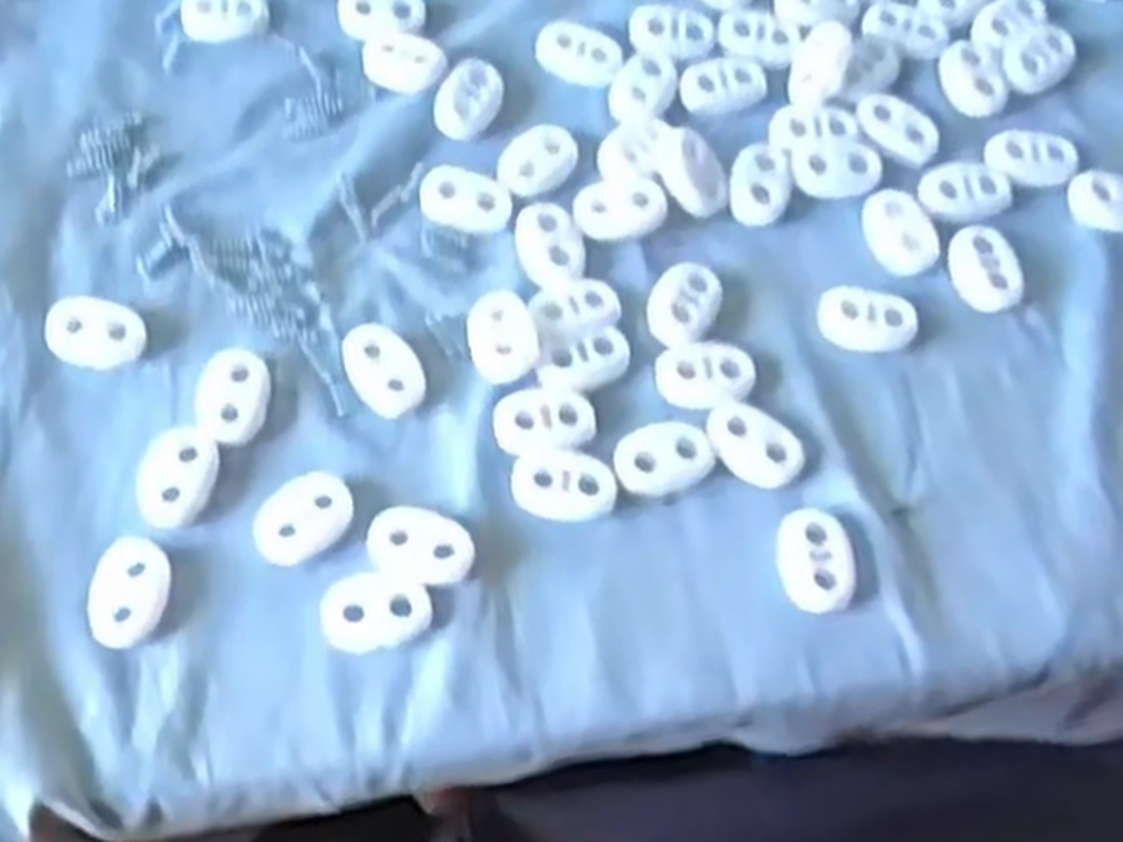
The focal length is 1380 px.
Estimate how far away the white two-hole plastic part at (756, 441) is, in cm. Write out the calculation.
Edges: (709, 412), (799, 476)
Actual size ≈ 2.5 cm
Apparent size = √((799 − 709)² + (476 − 412)²) = 110 px
Depth = focal length × actual size ÷ apparent size = 1380 × 2.5 ÷ 110 = 31.4 cm
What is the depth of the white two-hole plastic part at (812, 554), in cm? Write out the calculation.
Edges: (816, 508), (816, 614)
Actual size ≈ 2.3 cm
Apparent size = 614 − 508 = 106 px
Depth = focal length × actual size ÷ apparent size = 1380 × 2.3 ÷ 106 = 29.9 cm
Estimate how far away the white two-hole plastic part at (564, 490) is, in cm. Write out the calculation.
Edges: (511, 485), (617, 485)
Actual size ≈ 2.3 cm
Apparent size = 617 − 511 = 106 px
Depth = focal length × actual size ÷ apparent size = 1380 × 2.3 ÷ 106 = 29.9 cm
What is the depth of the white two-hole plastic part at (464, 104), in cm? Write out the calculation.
Edges: (469, 57), (468, 140)
Actual size ≈ 2.1 cm
Apparent size = √((469 − 468)² + (140 − 57)²) = 83 px
Depth = focal length × actual size ÷ apparent size = 1380 × 2.1 ÷ 83 = 34.9 cm
